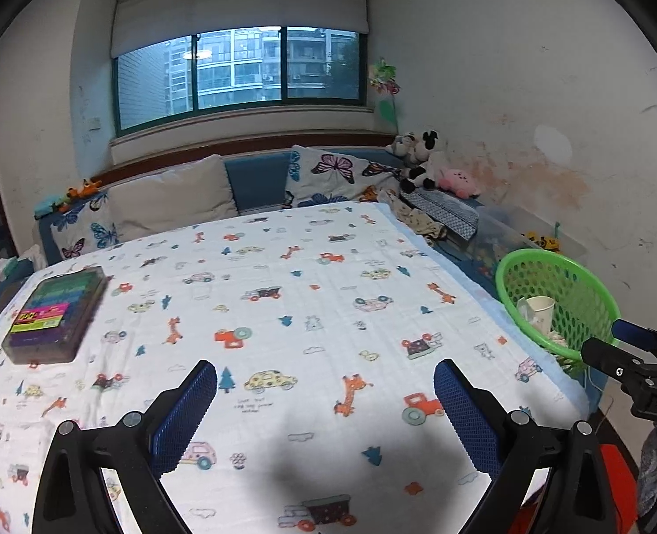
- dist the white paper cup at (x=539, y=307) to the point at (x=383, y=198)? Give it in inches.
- 36.9 in
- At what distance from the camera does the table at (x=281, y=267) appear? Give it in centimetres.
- 42.8 cm
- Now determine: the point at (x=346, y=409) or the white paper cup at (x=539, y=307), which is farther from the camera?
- The white paper cup at (x=539, y=307)
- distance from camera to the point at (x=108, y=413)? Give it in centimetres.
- 18.3 cm
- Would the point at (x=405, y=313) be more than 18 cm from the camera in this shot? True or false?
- True
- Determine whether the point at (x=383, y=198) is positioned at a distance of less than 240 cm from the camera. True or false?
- True
